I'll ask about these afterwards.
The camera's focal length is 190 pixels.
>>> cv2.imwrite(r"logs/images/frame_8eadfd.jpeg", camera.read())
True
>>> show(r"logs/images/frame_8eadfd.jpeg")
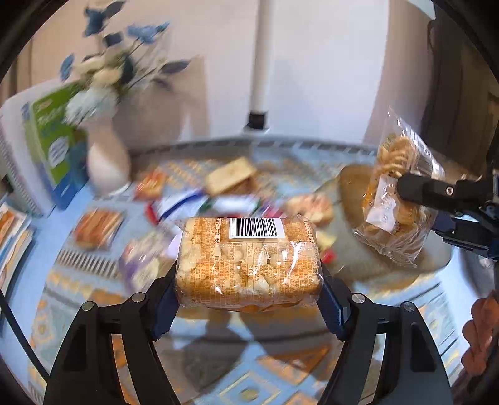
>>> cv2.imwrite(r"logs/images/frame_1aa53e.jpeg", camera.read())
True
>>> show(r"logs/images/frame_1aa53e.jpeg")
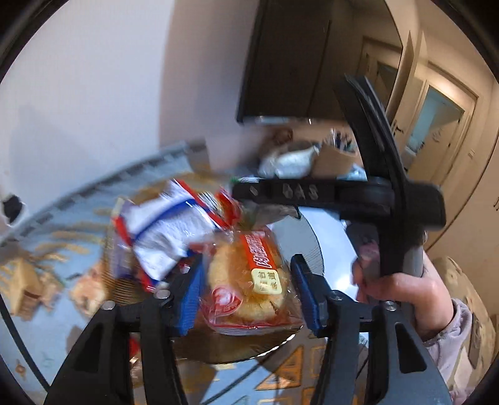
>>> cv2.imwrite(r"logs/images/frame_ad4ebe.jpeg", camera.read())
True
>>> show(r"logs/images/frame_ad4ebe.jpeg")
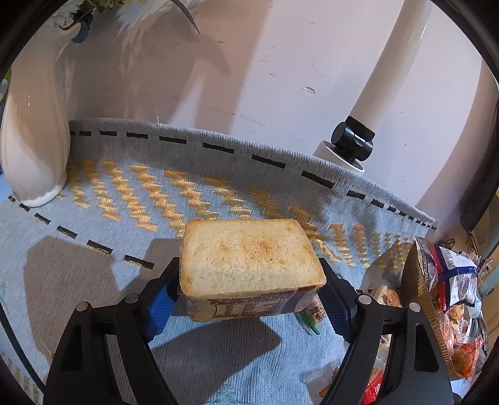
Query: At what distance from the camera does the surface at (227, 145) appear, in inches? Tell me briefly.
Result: Looks like 5.4 in.
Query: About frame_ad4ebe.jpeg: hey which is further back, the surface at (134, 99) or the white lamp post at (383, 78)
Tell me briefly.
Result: The farther one is the surface at (134, 99).
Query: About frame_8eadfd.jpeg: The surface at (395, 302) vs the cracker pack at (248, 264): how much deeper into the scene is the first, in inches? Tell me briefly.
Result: Looks like 4.9 in.
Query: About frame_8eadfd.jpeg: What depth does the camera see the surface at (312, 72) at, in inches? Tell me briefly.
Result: It's 11.8 in away.
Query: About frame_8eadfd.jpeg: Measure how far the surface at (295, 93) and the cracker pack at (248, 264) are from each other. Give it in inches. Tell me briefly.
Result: ~14.6 in
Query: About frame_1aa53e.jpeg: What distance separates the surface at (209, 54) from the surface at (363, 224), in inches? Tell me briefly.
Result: About 14.3 in apart.
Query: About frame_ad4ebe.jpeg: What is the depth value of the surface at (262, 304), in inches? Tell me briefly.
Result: The surface at (262, 304) sits about 3.4 in away.
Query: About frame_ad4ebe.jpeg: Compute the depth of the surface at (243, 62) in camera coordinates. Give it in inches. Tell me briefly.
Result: Estimated at 6.1 in.
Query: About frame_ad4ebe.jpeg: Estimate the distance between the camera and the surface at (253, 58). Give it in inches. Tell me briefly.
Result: About 6.0 in.
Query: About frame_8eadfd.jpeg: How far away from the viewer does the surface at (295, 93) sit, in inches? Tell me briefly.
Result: The surface at (295, 93) sits about 13.2 in away.
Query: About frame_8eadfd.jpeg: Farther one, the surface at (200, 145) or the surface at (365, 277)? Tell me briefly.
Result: Probably the surface at (200, 145).
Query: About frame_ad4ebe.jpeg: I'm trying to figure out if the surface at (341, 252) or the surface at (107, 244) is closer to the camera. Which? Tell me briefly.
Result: The closer one is the surface at (107, 244).
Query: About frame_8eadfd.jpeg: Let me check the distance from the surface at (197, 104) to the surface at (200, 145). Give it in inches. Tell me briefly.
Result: Roughly 3.9 in.
